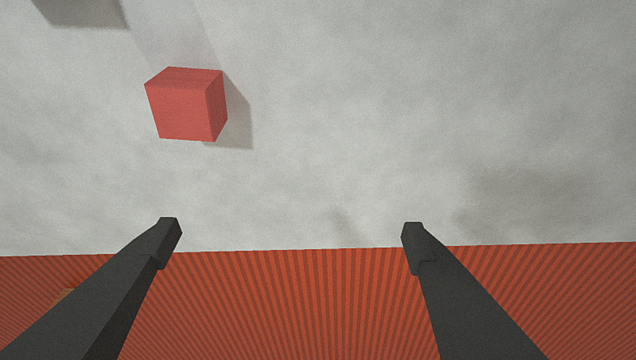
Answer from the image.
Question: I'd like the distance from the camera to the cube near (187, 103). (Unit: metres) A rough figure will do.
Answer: 0.19 meters.

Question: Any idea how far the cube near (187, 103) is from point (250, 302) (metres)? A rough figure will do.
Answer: 1.90 meters.

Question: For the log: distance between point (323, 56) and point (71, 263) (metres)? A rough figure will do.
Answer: 2.08 meters.

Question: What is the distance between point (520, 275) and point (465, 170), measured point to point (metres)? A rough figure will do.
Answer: 1.78 meters.

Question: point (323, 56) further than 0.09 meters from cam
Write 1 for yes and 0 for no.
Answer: 1

